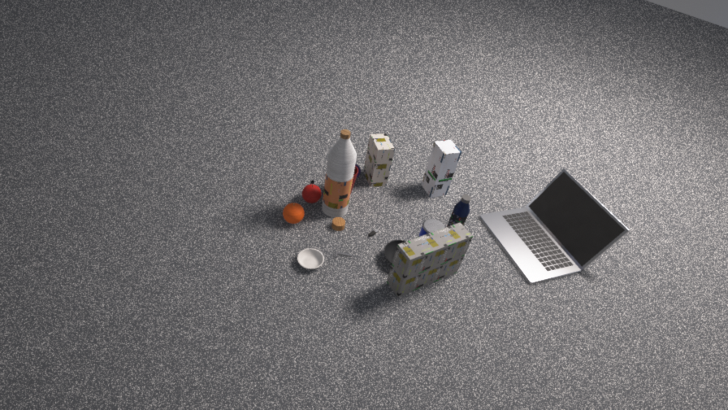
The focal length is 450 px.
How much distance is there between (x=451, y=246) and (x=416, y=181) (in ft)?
1.636

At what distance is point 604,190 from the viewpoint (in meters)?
1.863

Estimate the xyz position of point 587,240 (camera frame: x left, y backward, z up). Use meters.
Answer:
(-0.740, -1.483, -0.117)

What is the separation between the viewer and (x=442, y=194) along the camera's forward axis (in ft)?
5.476

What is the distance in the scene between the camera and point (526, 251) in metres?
1.503

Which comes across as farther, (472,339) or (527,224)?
(527,224)

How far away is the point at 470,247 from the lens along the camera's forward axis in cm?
149.5

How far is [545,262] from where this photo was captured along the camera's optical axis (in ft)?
4.853

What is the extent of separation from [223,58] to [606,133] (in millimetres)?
1945

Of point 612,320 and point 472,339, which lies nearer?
point 472,339

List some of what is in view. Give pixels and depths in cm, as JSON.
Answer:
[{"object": "bowl", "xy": [310, 259], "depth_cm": 135.1}, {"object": "bottle", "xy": [461, 211], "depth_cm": 144.5}, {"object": "box", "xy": [379, 159], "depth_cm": 157.1}, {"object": "laptop", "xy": [556, 230], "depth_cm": 157.2}]

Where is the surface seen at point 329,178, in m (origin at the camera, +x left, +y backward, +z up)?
(0.109, -1.409, 0.083)

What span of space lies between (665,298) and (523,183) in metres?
0.628

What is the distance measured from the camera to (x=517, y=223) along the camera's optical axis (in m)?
1.606

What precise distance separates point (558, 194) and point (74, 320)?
152.3cm

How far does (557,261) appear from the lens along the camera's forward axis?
1490mm

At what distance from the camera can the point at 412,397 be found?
1084 millimetres

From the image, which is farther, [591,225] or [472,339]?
[591,225]
